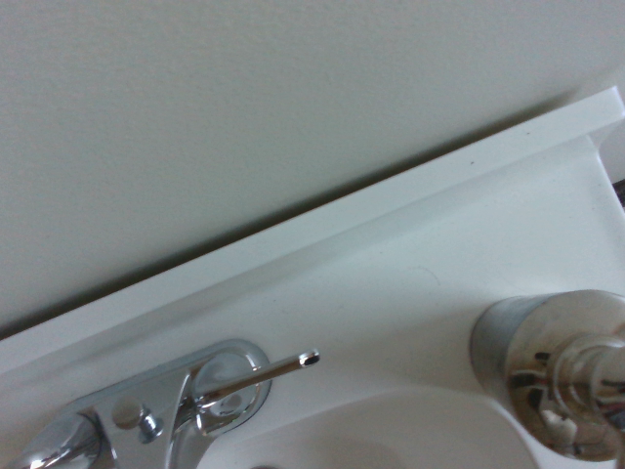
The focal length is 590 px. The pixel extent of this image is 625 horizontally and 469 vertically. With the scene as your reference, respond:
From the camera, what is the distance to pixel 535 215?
375 mm

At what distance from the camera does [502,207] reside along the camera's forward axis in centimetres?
37.6

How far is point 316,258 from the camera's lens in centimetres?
36.9

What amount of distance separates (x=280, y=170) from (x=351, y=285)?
12.4 cm

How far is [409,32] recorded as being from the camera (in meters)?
0.21

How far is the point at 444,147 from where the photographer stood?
330mm

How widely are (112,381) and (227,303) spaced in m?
0.09

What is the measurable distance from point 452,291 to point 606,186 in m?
0.12

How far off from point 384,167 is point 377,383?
14.3cm

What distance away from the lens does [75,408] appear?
362 millimetres

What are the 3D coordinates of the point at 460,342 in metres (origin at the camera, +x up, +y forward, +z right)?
(-0.072, 0.376, 0.093)

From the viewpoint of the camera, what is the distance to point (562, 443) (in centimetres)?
22.9

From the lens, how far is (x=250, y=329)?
1.252 feet

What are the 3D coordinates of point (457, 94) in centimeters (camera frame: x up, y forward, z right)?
(6.1, 27.1, 6.5)

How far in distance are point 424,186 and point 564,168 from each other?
115 mm

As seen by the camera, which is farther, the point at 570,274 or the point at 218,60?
the point at 570,274

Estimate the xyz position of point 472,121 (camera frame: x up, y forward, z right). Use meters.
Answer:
(0.056, 0.310, 0.082)

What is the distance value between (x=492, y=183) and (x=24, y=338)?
0.28m

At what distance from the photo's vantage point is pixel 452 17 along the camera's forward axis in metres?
0.21

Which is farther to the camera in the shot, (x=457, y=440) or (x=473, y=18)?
(x=457, y=440)

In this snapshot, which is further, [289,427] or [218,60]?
[289,427]
